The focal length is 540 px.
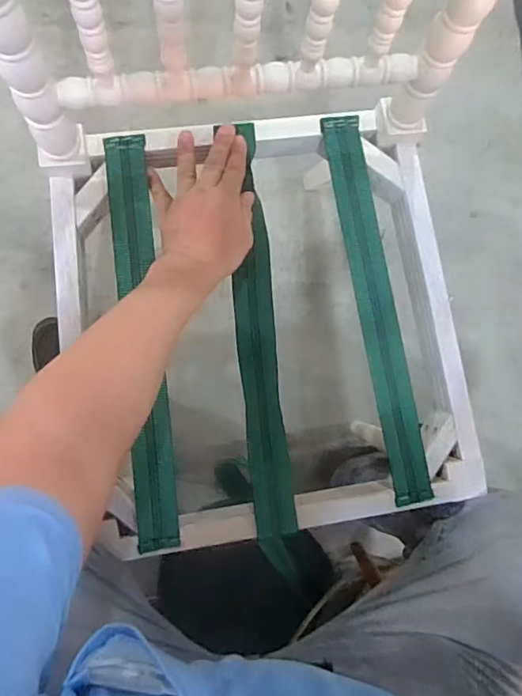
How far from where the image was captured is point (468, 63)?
103.3 cm

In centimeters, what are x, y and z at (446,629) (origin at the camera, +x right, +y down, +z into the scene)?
(18.4, 27.8, 53.0)

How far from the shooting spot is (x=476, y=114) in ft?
3.48

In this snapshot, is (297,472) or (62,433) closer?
(62,433)

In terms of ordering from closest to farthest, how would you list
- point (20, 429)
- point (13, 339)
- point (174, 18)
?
point (20, 429), point (174, 18), point (13, 339)

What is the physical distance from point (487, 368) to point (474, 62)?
602mm

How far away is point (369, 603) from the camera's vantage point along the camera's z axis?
587mm

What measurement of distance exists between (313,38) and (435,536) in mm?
533

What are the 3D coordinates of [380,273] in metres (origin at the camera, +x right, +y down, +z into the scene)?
(0.138, -0.086, 0.619)

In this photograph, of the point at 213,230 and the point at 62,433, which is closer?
the point at 62,433

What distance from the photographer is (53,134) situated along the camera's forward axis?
1.769 ft

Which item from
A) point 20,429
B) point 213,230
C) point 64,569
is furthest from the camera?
point 213,230

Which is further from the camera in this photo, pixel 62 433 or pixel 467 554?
pixel 467 554

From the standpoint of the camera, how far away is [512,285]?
110.6 centimetres

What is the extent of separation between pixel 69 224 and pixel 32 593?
16.21 inches

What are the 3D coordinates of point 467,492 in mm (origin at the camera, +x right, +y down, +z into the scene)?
(240, 167, 621)

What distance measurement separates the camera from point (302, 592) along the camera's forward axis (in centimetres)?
92.9

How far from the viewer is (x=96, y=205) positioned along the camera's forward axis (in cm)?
59.5

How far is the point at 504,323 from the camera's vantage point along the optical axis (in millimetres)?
1107

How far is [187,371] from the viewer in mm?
1047

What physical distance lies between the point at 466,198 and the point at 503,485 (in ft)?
1.97

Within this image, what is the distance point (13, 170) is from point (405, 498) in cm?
84.1

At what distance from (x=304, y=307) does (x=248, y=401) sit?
0.48 meters
